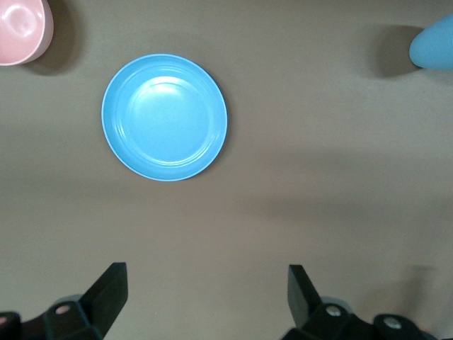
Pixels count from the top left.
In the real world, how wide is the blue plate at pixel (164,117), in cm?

20.0 centimetres.

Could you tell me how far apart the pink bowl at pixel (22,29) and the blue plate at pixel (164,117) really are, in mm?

245 millimetres.

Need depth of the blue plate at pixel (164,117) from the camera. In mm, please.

447 millimetres.

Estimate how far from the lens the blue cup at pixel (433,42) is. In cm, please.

37.1 centimetres.

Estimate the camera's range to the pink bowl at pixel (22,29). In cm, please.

41.1 centimetres.

